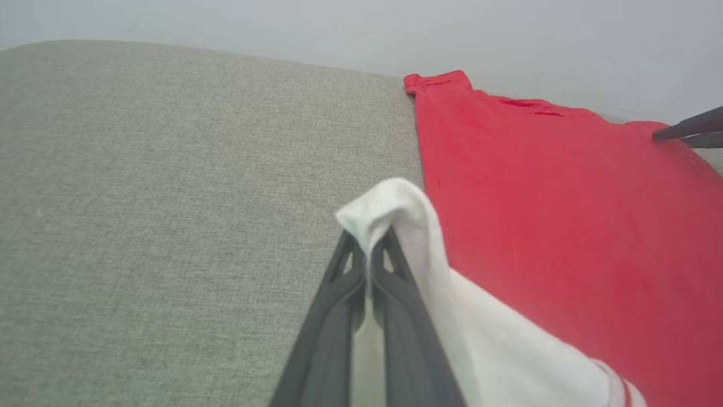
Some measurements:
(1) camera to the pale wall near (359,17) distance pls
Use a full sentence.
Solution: The image puts the pale wall near (359,17) at a depth of 50.4 centimeters.
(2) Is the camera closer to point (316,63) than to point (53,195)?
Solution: no
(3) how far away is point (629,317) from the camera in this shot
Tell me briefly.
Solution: Measured from the camera, point (629,317) is 18.0 centimeters away.
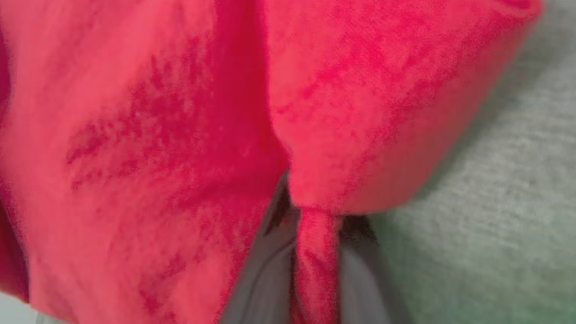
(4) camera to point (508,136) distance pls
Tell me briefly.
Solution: The image puts point (508,136) at a depth of 6.9 centimeters.
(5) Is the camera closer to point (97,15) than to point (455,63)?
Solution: no
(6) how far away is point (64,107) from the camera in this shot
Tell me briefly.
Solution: Measured from the camera, point (64,107) is 12.5 centimeters away.
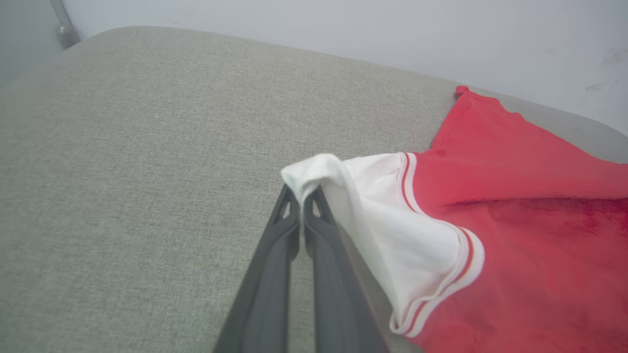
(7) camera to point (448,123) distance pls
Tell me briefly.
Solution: The image puts point (448,123) at a depth of 30.9 centimeters.
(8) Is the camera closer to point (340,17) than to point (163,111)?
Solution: no
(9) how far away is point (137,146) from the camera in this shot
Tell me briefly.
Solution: Measured from the camera, point (137,146) is 20.4 centimeters away.
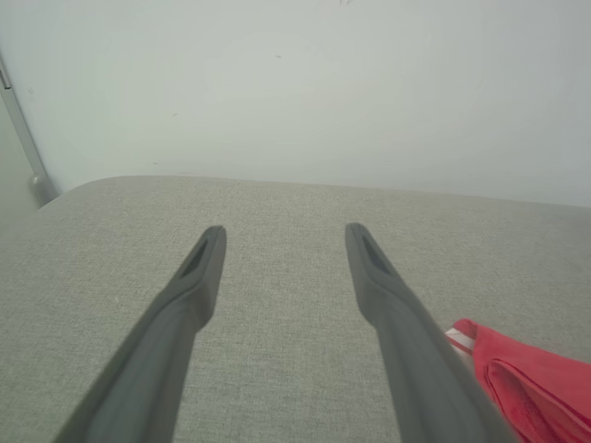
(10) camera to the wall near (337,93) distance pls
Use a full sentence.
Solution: The image puts the wall near (337,93) at a depth of 55.9 centimeters.
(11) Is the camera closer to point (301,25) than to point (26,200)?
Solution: yes
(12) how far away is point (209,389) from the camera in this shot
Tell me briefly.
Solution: Measured from the camera, point (209,389) is 19.9 centimeters away.
